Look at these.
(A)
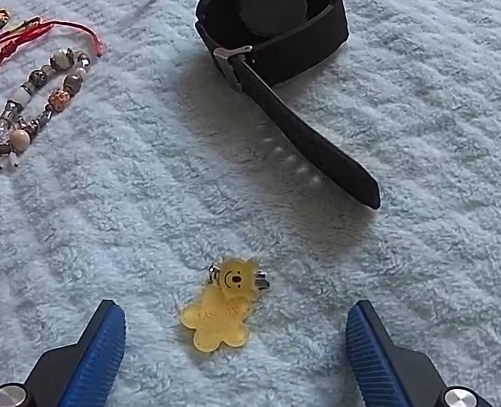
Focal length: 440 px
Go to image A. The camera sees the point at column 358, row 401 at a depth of 105 mm.
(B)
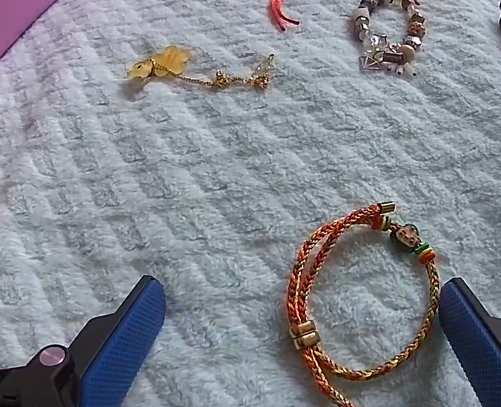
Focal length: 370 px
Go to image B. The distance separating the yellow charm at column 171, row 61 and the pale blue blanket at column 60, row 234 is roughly 101 mm.
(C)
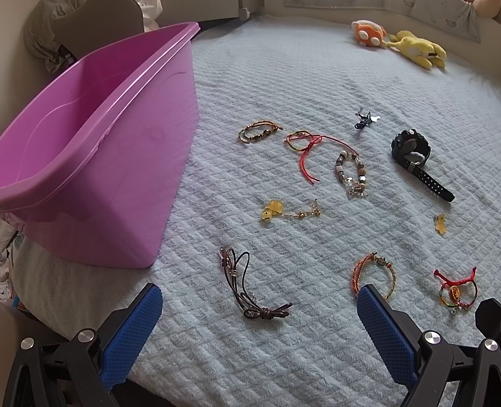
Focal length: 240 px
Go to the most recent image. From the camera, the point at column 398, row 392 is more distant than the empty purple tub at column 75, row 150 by 40 mm.
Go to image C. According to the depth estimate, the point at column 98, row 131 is 126 mm from the camera.
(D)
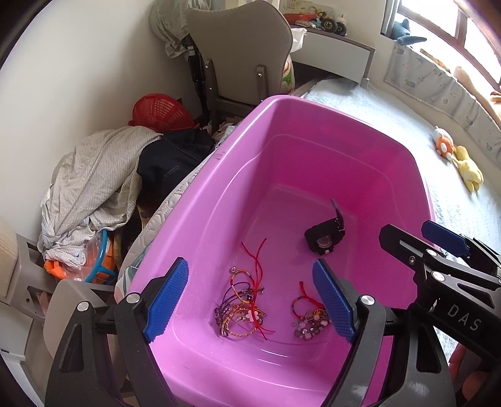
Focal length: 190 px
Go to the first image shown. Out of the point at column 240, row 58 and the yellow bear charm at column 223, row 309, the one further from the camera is the point at column 240, row 58.
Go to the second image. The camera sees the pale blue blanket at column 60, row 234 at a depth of 132 mm.
